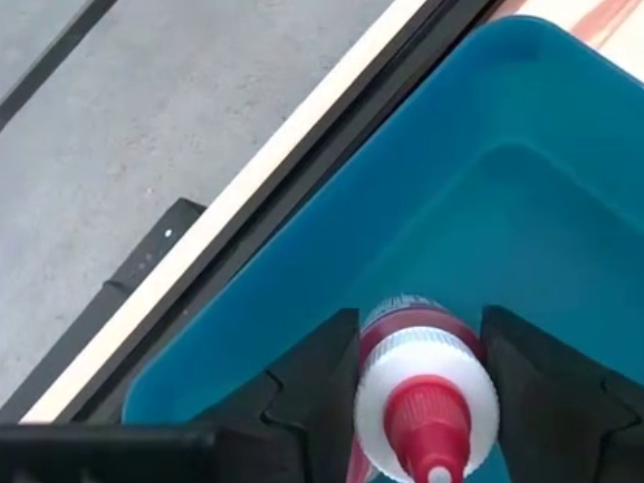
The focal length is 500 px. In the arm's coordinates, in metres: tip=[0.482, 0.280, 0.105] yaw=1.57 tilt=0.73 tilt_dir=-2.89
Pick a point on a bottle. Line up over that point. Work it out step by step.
Bottle: at (414, 387)
Going straight down, the gripper lands at: (426, 331)
Error right in the picture ≈ 0.001 m
Error up in the picture ≈ -0.013 m
Picture right, in the arm's axes = (cos(yaw), sin(yaw)) = (cos(1.57), sin(1.57)) = (0.001, 1.000)
Picture up, in the arm's axes = (-sin(yaw), cos(yaw)) = (-1.000, 0.001)
Move = error right × picture right + error up × picture up = 0.001 × (0.001, 1.000) + (-0.013) × (-1.000, 0.001) = (0.013, 0.001) m
New position = tip + move = (0.482, 0.280) + (0.013, 0.001) = (0.495, 0.281) m
Length of the move = √(0.013² + 0.001²) = 0.013 m
Already lined up (within 0.02 m)? 0.013 < 0.02, so yes
